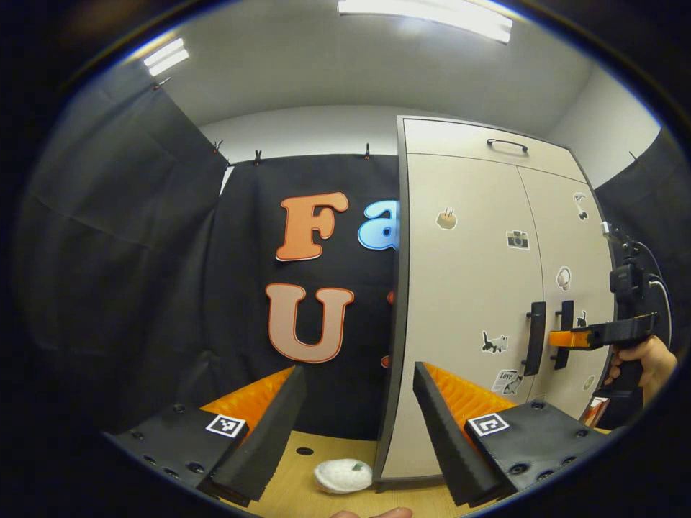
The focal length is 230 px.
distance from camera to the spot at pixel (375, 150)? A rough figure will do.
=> 119 centimeters
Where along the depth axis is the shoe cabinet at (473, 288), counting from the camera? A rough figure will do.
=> 33 centimeters
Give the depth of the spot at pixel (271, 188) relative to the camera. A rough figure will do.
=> 96 centimeters
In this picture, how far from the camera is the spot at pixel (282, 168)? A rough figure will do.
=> 102 centimeters
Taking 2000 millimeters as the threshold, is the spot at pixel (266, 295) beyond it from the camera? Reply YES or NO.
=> NO
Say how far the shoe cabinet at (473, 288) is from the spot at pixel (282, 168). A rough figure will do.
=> 103 centimeters
